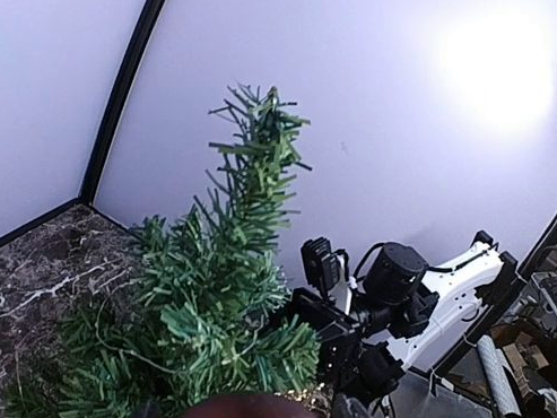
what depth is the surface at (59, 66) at Approximately 58.2 cm.
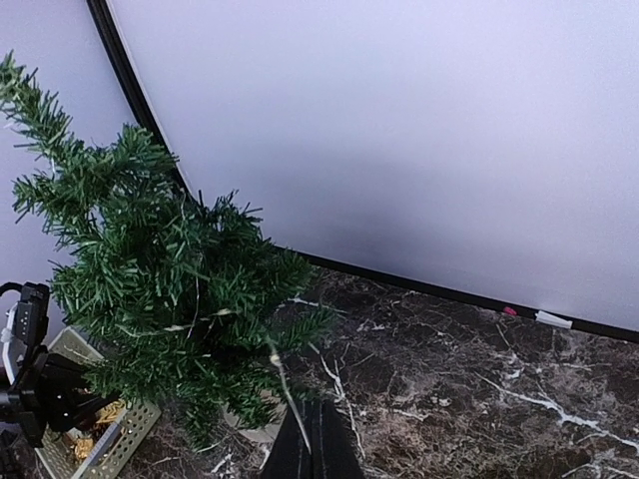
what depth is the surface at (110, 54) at Approximately 56.7 cm.
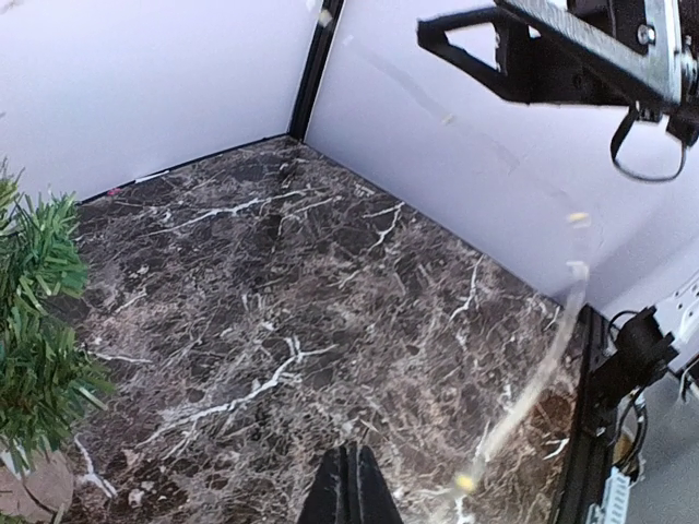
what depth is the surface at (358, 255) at Approximately 52.8 cm.
